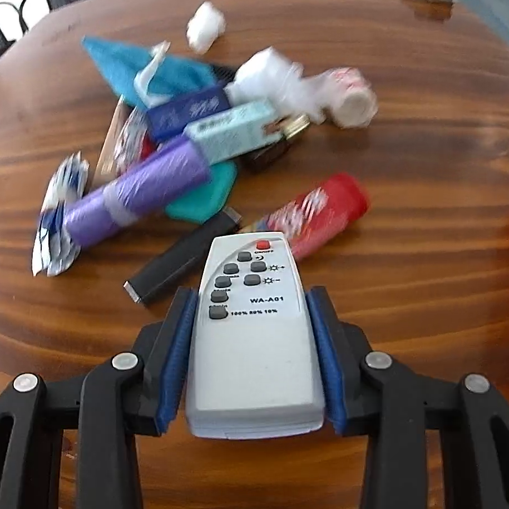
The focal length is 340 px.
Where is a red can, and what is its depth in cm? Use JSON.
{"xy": [312, 212], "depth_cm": 19.9}
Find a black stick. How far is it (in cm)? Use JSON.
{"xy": [179, 266], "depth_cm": 20.1}
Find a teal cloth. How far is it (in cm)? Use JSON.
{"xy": [187, 73], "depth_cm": 26.5}
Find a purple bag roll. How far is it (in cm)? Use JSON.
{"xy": [140, 195], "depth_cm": 21.0}
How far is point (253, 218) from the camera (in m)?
0.236
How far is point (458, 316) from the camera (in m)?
0.176
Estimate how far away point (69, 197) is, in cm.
23.5
